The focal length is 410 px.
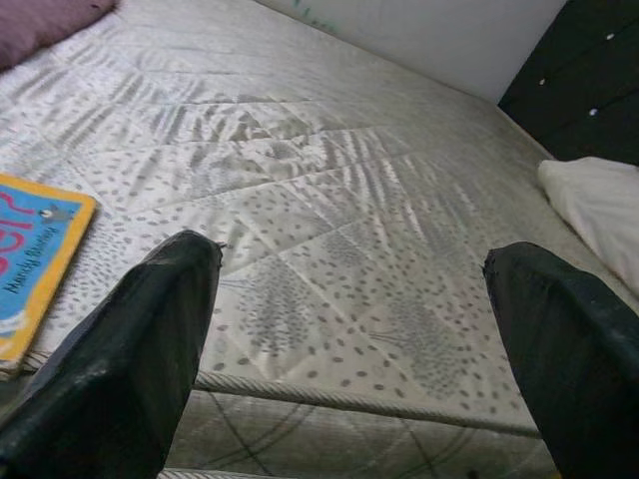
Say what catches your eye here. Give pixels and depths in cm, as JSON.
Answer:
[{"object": "white pillow", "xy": [599, 215], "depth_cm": 76.0}]

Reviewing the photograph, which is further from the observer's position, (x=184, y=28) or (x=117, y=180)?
(x=184, y=28)

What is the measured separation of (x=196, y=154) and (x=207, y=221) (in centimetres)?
11.9

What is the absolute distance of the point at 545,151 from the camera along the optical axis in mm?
1273

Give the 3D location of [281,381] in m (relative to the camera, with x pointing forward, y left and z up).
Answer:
(0.283, 0.029, -0.102)

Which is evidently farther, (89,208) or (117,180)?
(117,180)

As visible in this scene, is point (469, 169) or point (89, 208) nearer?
point (89, 208)

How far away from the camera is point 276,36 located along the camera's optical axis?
3.379 feet

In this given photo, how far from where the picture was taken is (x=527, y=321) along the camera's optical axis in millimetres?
82

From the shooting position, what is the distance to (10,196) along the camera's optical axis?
11.90 inches

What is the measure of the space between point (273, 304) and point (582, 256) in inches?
24.92

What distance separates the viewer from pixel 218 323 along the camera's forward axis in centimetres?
29.9

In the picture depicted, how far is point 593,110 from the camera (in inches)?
45.79

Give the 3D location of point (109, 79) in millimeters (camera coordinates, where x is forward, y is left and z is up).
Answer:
(517, 275, 202)

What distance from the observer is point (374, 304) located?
1.255ft

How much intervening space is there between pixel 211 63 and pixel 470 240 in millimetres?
525

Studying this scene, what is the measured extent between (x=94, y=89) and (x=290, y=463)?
465 millimetres

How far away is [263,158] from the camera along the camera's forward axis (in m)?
0.52
